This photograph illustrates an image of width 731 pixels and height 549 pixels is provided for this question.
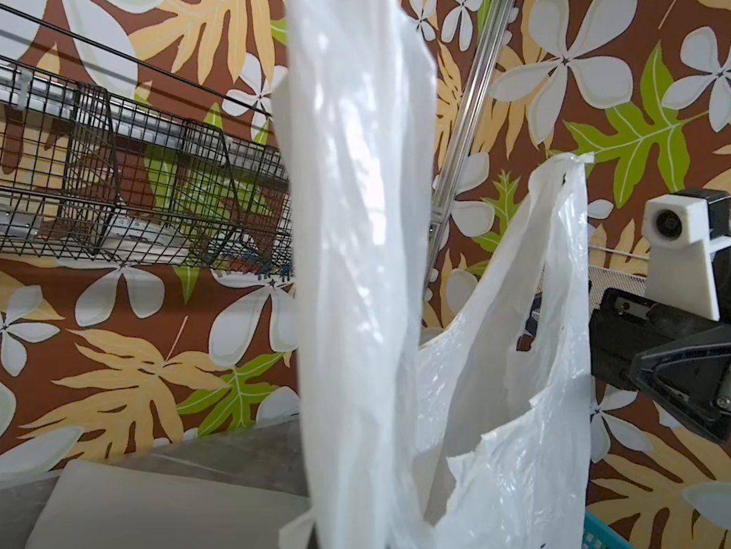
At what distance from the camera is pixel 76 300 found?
50.9 cm

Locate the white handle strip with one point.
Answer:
(350, 280)

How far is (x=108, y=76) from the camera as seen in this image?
45.6cm

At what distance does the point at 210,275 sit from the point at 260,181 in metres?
0.138

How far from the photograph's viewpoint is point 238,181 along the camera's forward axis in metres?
0.603

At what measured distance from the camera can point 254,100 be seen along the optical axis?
58.8cm

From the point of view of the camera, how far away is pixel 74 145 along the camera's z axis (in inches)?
17.77

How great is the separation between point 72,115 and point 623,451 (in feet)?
2.803

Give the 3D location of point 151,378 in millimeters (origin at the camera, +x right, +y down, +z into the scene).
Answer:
(-287, 129, 612)

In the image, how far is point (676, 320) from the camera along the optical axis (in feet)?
1.117

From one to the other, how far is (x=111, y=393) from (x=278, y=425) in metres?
0.275

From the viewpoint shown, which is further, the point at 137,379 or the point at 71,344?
the point at 137,379

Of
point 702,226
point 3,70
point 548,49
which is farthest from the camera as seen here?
point 548,49

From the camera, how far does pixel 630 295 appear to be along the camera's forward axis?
0.384m

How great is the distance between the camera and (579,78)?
0.823 metres

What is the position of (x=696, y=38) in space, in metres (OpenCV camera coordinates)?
(0.496, -0.335, 0.715)

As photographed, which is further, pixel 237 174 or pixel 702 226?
pixel 237 174

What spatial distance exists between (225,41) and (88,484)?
48.5cm
